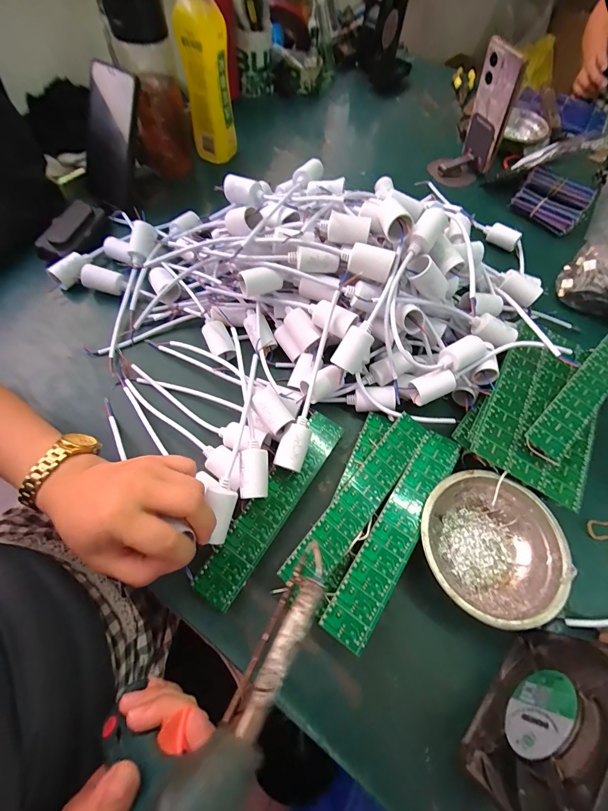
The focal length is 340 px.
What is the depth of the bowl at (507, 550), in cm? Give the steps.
Edges: (498, 474), (498, 629)
Real size parallel to the image plane ≈ 14.6 cm
Apparent size = 629 - 474 = 155 px
Distance from the camera = focal length × real size / apparent size = 340 × 14.6 / 155 = 32.0 cm
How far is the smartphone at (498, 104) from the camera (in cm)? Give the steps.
Edges: (510, 44), (479, 171)
Real size parallel to the image plane ≈ 21.2 cm
Apparent size = √((510 - 479)² + (171 - 44)²) = 131 px
Distance from the camera = focal length × real size / apparent size = 340 × 21.2 / 131 = 55.0 cm
